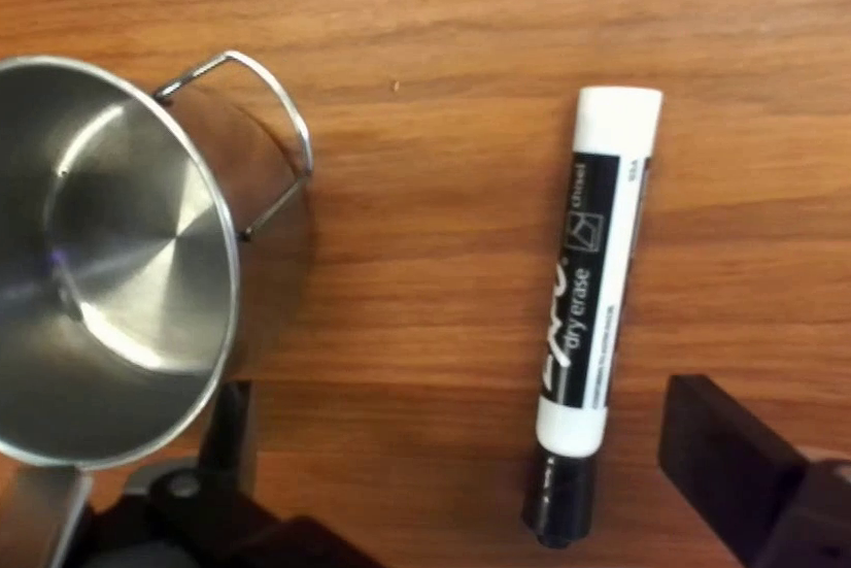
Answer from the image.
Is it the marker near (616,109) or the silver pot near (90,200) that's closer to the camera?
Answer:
the marker
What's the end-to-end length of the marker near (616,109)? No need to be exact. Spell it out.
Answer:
five inches
